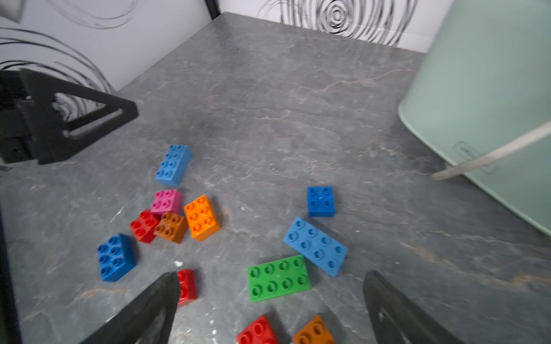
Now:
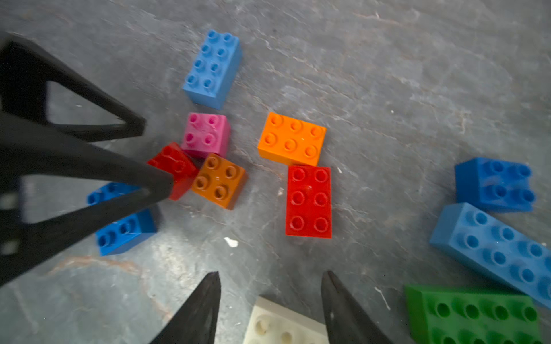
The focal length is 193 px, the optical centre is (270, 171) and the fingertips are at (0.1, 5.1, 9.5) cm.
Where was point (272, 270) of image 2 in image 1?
[201, 276]
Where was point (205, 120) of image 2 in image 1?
[164, 194]
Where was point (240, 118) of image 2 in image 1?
[189, 188]
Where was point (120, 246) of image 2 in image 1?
[113, 274]
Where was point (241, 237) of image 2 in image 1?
[184, 259]
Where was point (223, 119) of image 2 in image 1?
[175, 191]
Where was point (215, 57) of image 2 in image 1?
[172, 158]
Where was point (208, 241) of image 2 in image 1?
[165, 265]
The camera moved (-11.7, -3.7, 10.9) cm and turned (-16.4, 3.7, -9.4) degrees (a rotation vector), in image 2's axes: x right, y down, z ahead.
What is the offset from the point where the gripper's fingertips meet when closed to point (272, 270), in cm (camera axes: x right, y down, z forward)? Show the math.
In image 1: (201, 276)
Lens distortion: small
With the camera's turn undone = (201, 276) rotated by (16.4, -3.7, 9.4) degrees = (183, 202)
Parallax in x = 183 − 272 = -89 px
Pixels from centre = 183 − 270 = -87 px
Depth = (focal length × move right − pixels from centre × move ahead) ÷ parallax = (193 × (-11.7) − (-87) × 10.9) ÷ (-89) = (-2258.1 − (-948.3)) ÷ (-89) = -1309.8 ÷ (-89) = 14.7 cm
Right of the camera ≈ 0.2 cm
Down from the camera ≈ 7.0 cm
Offset = (right, down, depth) − fingertips = (0.2, 7.0, 14.7) − (0.1, 5.1, 9.5) = (0.1, 1.9, 5.2) cm
Between the fingers? no
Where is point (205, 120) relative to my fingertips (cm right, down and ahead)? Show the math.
In image 1: (164, 194)
Lens distortion: small
With the camera's turn undone = (164, 194) rotated by (16.4, -3.7, 9.4) degrees = (147, 118)
Parallax in x = 147 − 205 = -58 px
Pixels from centre = 147 − 270 = -123 px
Depth = (focal length × move right − pixels from centre × move ahead) ÷ parallax = (193 × (-11.7) − (-123) × 10.9) ÷ (-58) = (-2258.1 − (-1340.7)) ÷ (-58) = -917.4 ÷ (-58) = 15.8 cm
Right of the camera ≈ -5.3 cm
Down from the camera ≈ -3.9 cm
Offset = (right, down, depth) − fingertips = (-5.3, -3.9, 15.8) − (0.1, 5.1, 9.5) = (-5.4, -9.0, 6.3) cm
Between the fingers? no
